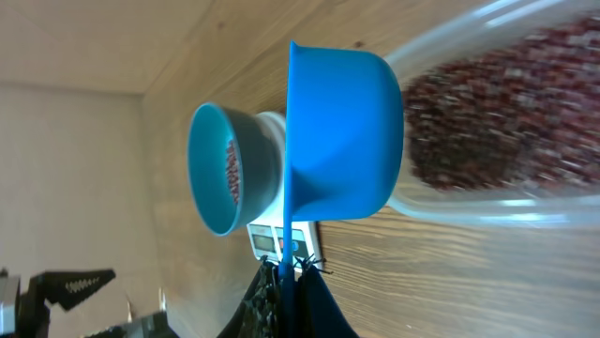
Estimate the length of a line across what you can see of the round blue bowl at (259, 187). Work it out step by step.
Real size ≈ 13.9 cm
Edge pixels: (220, 107), (244, 225)
Apparent size = √((244 − 220)² + (225 − 107)²) = 120 px
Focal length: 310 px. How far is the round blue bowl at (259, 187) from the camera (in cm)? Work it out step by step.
Distance = focal length × real size ÷ apparent size = 310 × 13.9 ÷ 120 = 35.9 cm
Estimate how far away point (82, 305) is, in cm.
93.5
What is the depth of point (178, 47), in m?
0.74
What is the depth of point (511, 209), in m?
0.20
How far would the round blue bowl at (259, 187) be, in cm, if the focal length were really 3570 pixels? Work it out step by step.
Distance = focal length × real size ÷ apparent size = 3570 × 13.9 ÷ 120 = 413.5 cm
